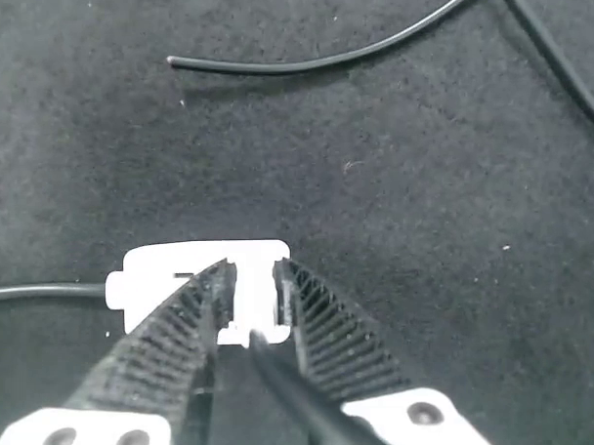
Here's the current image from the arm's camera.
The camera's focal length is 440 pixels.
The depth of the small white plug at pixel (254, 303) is 4.8 inches.
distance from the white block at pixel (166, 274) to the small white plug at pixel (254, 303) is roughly 1.2 inches
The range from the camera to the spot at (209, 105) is 5.7 inches.
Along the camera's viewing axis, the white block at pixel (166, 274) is 5.3 inches out.
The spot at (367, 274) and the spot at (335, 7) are 3.4 inches apart.
